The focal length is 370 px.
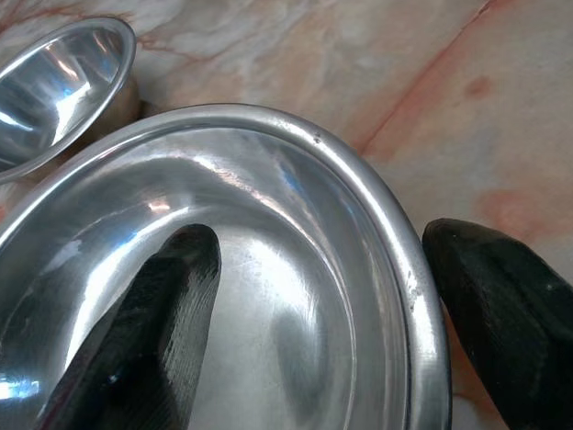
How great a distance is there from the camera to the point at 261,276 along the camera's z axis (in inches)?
5.57

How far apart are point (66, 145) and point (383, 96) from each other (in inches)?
6.05

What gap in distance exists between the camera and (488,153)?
0.142m

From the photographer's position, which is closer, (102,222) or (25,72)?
(102,222)

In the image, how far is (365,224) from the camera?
10.0cm

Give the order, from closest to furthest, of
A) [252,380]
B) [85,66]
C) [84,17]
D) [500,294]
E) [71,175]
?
[500,294] → [252,380] → [71,175] → [85,66] → [84,17]

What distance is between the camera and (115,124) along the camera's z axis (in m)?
0.197

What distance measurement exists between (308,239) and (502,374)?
77 mm

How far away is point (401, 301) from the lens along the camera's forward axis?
8.3cm

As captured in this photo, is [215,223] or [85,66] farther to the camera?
[85,66]

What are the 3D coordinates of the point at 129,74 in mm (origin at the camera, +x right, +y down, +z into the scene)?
(-83, -74, 193)

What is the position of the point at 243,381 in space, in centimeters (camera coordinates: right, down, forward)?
(-1.4, 5.6, 12.5)

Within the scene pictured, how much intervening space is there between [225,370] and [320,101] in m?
0.131

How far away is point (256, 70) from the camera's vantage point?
21.7 centimetres

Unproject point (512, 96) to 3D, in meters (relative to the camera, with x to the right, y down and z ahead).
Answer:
(0.093, -0.049, 0.151)

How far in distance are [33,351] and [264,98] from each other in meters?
0.158

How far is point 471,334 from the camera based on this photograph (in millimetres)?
78

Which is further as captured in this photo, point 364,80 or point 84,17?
point 84,17

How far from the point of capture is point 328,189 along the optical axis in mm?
115

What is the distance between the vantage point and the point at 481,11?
18.0cm

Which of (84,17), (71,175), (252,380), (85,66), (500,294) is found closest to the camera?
(500,294)

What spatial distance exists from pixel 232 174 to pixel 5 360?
115 mm

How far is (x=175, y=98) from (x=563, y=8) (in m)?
0.203
